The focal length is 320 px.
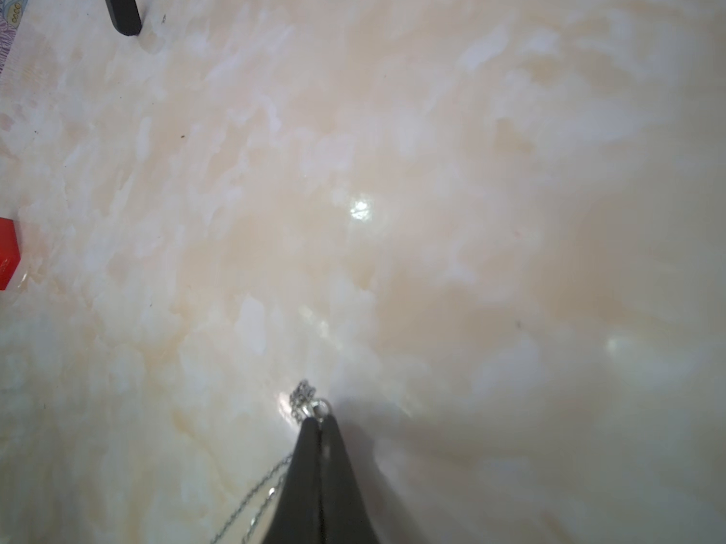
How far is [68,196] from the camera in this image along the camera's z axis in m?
0.190

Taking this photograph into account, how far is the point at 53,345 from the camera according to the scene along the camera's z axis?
0.571 ft

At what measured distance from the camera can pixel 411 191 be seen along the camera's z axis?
9.8 cm

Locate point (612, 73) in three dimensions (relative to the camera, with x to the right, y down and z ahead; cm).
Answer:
(5.7, -4.3, 8.2)

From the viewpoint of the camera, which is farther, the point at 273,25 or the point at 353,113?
the point at 273,25

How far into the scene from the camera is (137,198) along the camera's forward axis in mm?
157

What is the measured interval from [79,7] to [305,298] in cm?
32.5

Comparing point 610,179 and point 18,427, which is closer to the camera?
point 610,179

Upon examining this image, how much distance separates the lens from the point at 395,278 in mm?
97

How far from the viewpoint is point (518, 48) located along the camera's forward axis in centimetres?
9.1

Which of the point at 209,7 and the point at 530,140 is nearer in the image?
the point at 530,140

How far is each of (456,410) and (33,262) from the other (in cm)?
28.4

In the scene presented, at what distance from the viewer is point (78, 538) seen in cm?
14.2

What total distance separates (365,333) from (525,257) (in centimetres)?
4.6

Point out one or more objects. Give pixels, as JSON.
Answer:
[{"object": "necklace", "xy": [301, 397]}]

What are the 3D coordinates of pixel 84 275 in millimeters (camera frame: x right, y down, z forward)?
(-164, 2, 169)

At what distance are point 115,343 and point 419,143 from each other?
16.5 centimetres

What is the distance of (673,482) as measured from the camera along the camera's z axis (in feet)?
0.235
